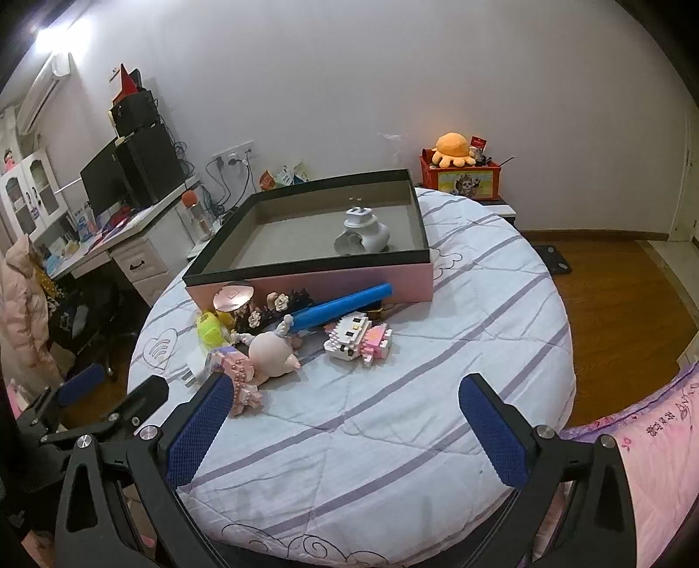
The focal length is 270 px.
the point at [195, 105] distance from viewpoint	93.8 cm.
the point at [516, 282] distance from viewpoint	24.7 cm.
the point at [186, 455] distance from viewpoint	6.5 cm.
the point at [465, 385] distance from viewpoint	10.3 cm.
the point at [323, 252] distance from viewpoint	35.5 cm.
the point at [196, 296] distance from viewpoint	30.0 cm.
